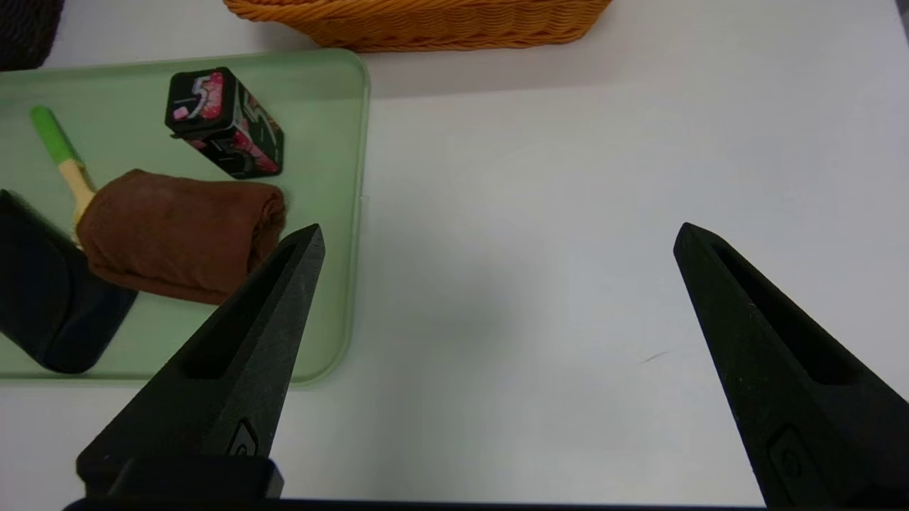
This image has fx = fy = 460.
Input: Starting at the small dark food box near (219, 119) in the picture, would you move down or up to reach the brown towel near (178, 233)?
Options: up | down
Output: down
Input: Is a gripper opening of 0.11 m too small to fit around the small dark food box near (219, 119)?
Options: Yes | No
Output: No
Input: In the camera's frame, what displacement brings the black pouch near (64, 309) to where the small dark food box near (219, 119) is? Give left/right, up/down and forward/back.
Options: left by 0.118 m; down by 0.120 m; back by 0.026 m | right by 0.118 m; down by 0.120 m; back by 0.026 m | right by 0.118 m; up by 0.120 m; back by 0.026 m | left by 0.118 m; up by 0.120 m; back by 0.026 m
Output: right by 0.118 m; up by 0.120 m; back by 0.026 m
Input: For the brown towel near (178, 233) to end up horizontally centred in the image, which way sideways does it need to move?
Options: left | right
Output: right
